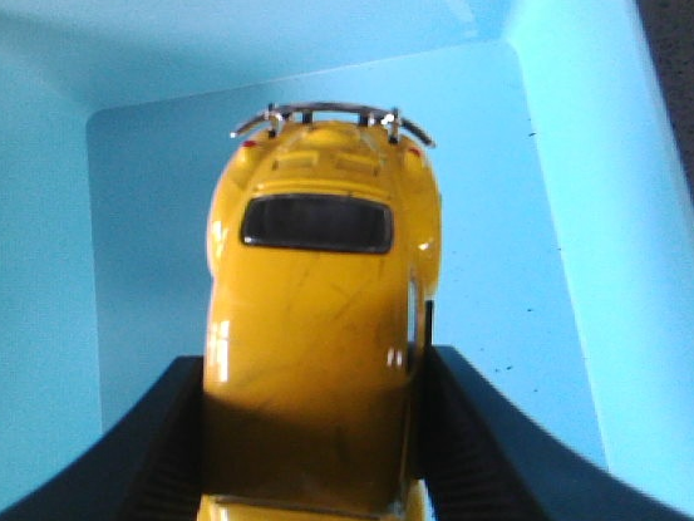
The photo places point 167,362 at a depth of thirty centimetres.
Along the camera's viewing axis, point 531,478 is seven centimetres out.
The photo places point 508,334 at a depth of twenty-eight centimetres.
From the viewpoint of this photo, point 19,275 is twenty-six centimetres away.
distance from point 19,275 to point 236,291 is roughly twenty centimetres
